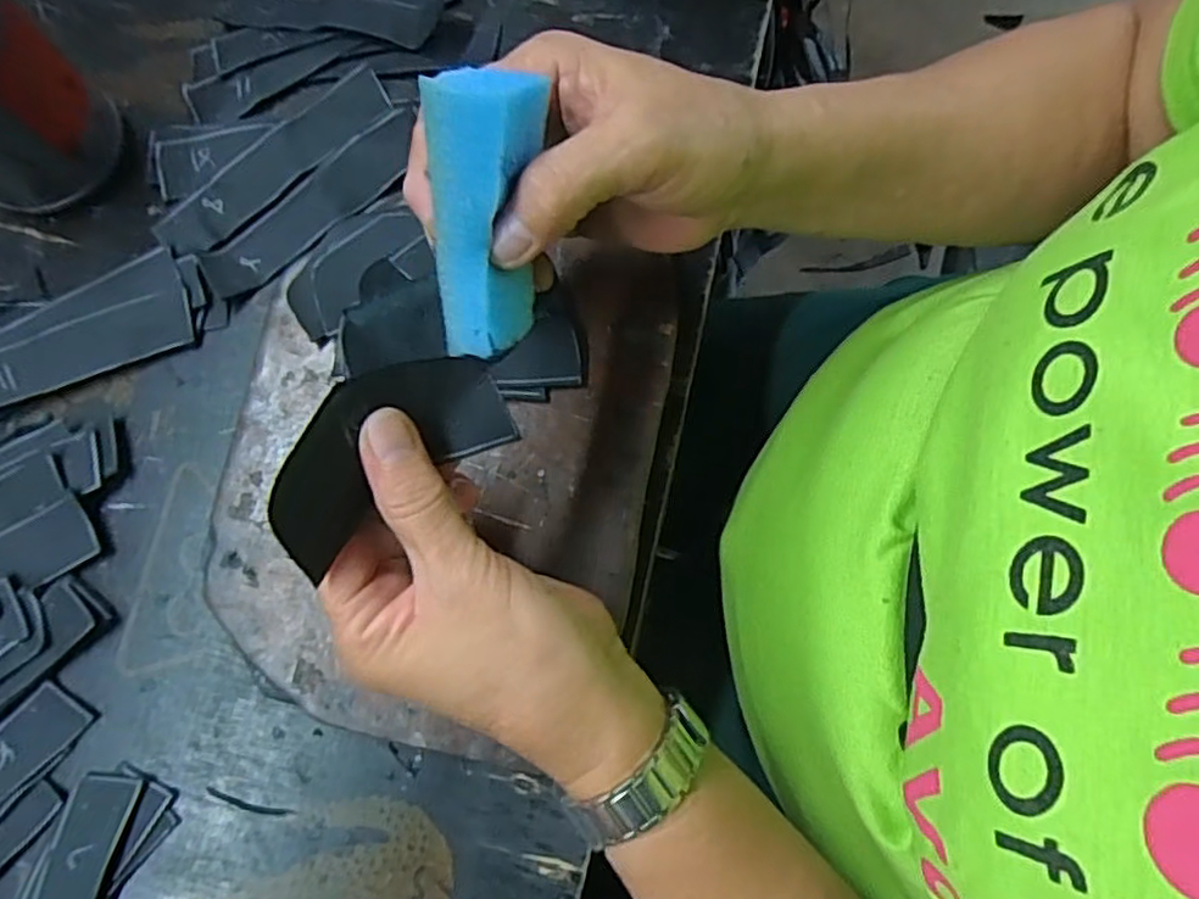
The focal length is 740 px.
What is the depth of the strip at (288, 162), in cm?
35.3
